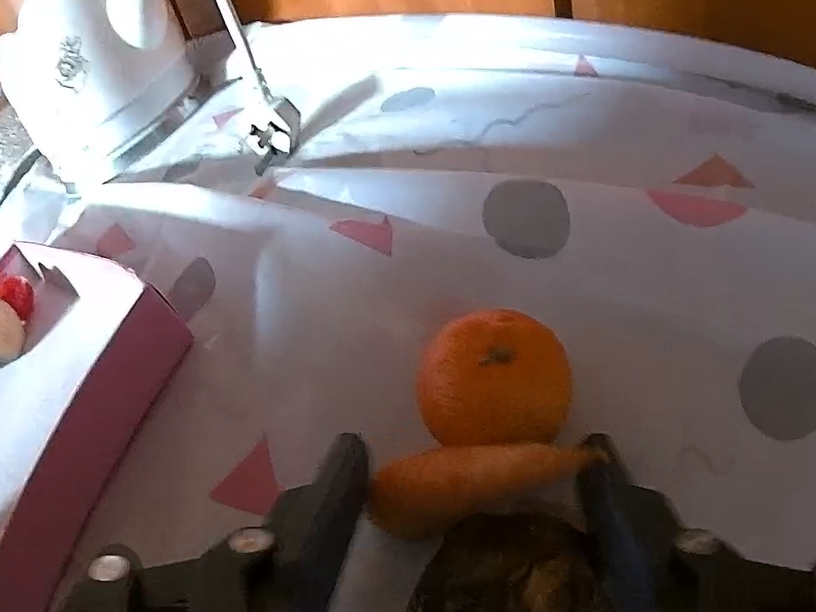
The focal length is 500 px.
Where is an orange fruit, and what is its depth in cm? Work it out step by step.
Pixel: (493, 380)
Edge pixels: (417, 380), (570, 374)
Apparent size = sqrt((570 - 417)^2 + (380 - 374)^2) = 153 px
Physical size: about 3.7 cm
Distance from the camera = focal length * physical size / apparent size = 500 * 3.7 / 153 = 12.1 cm
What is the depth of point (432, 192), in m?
0.177
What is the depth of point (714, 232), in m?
0.136
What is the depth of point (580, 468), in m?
0.104
